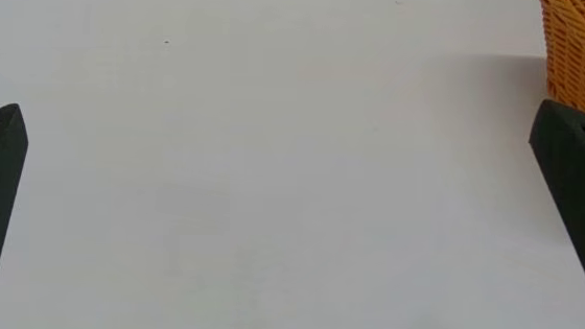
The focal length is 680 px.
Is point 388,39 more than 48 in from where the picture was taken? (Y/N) N
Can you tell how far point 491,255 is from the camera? approximately 15.6 in
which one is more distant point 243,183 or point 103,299 point 243,183
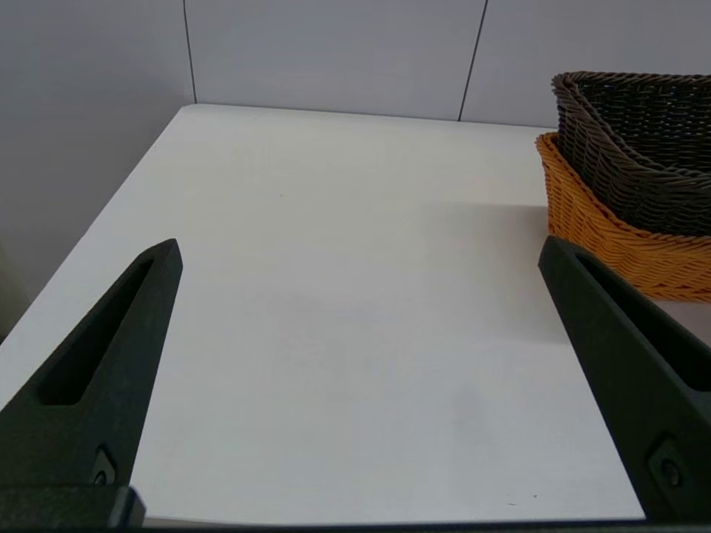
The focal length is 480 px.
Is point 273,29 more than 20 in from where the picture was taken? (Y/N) Y
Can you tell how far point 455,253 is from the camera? approximately 19.1 in
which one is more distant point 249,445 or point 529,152 point 529,152
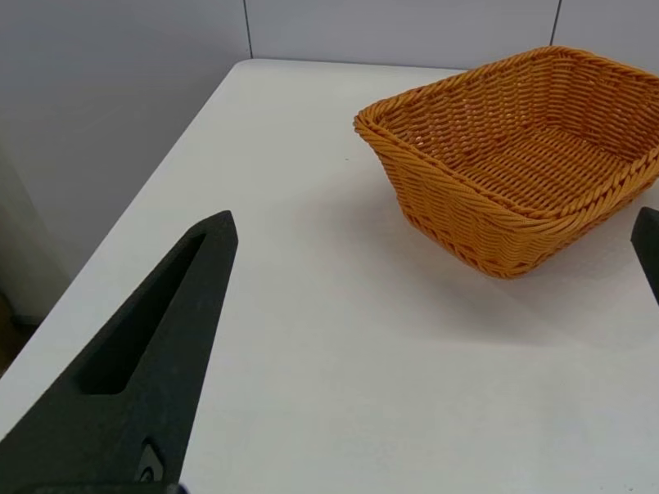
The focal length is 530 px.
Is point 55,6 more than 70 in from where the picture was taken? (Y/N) N
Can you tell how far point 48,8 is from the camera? approximately 29.1 in
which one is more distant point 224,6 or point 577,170 point 224,6
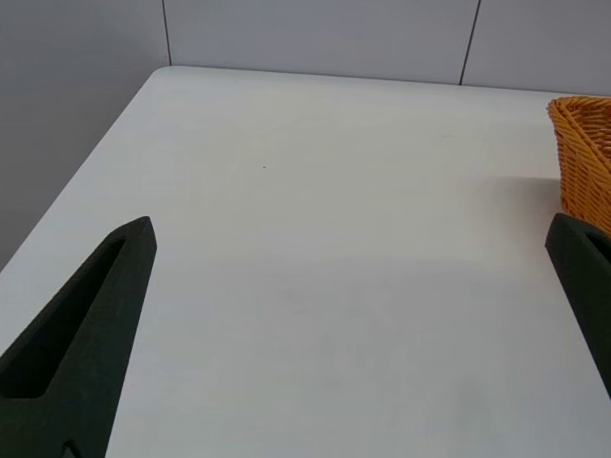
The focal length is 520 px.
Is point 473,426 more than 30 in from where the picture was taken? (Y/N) N
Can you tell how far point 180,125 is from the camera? approximately 23.5 in
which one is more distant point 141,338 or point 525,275 point 525,275
